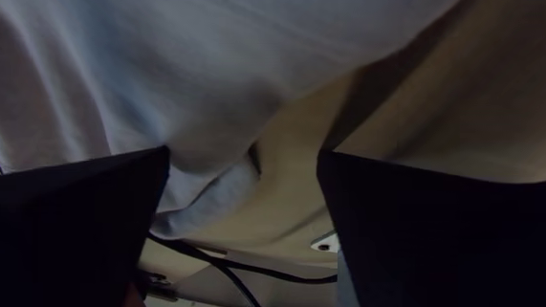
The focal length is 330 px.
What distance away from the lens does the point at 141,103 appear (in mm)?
97

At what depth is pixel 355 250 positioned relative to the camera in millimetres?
85

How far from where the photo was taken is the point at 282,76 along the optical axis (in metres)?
0.081

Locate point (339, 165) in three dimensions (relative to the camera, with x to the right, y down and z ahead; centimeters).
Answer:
(1.9, 0.4, 9.5)

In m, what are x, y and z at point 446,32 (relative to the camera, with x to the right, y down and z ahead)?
(0.044, -0.027, 0.070)

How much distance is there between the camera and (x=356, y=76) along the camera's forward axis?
0.084m

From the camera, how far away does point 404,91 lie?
87 millimetres

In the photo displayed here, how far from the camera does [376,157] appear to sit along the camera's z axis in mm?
116

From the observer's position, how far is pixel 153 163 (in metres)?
0.104

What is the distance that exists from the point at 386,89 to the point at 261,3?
0.044m

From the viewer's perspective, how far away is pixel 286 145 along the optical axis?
4.42 inches

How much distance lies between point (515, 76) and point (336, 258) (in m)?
0.183

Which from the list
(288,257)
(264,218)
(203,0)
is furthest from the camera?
(288,257)

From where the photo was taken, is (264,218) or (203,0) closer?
(203,0)

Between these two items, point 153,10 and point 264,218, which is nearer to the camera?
point 153,10

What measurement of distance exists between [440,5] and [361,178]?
0.157ft

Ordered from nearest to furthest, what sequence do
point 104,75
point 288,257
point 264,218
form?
point 104,75
point 264,218
point 288,257

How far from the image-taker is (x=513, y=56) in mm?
73

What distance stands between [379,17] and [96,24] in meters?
0.072

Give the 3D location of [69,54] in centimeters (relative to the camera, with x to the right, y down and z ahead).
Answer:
(-6.3, -2.8, 8.5)

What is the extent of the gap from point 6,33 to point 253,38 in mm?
87

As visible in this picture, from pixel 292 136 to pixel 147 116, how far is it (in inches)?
1.87

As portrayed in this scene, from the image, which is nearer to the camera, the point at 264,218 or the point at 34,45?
the point at 34,45
